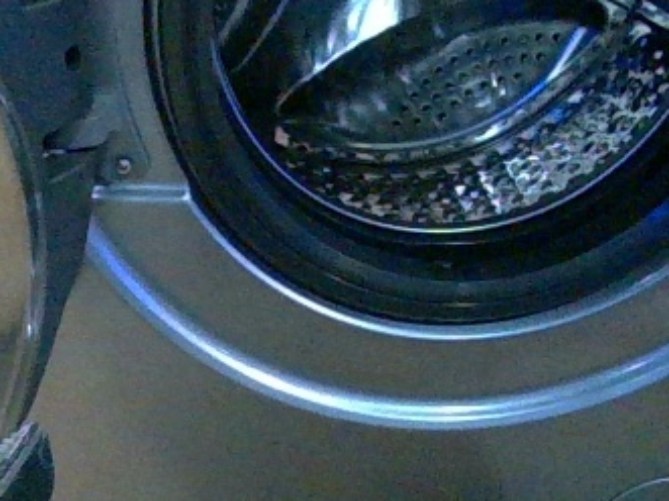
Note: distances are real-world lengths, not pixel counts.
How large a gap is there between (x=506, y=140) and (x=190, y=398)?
0.469 m

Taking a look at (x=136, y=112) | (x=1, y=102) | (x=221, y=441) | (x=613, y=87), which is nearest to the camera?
(x=1, y=102)

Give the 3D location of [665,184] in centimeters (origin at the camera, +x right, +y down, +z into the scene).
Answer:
(21.4, -4.2, 53.3)

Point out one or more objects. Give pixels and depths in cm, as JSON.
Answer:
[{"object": "drum", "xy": [459, 118], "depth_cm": 89.9}, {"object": "machine", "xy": [459, 459], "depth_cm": 59.1}]

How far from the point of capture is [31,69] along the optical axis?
0.357m

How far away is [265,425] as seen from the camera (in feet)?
1.856

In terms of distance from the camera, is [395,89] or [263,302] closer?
[263,302]

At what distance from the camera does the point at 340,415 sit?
55.1 cm

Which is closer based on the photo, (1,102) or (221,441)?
(1,102)

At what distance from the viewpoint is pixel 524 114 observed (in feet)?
2.932

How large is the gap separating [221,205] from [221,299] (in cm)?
6.4

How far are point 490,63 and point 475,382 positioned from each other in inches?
18.01

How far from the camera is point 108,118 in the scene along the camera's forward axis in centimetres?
43.9

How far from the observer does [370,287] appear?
53.9cm

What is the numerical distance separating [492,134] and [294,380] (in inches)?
17.45

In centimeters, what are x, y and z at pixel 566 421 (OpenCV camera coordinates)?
(16.6, 12.3, 57.7)

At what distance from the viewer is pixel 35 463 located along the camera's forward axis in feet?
0.304

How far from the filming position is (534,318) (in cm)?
54.4
